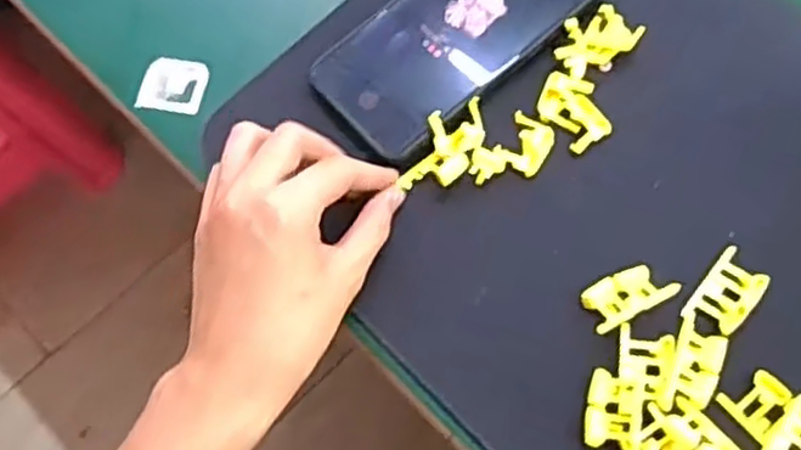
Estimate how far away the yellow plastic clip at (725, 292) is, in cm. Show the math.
Opposite edges: (737, 250), (683, 320)
True size ≈ 4.4 cm
Size in the image = √((737 − 683)² + (320 − 250)²) = 88 px
Focal length ≈ 820 px
Depth = focal length × true size ÷ size in the image = 820 × 4.4 ÷ 88 = 41.0 cm
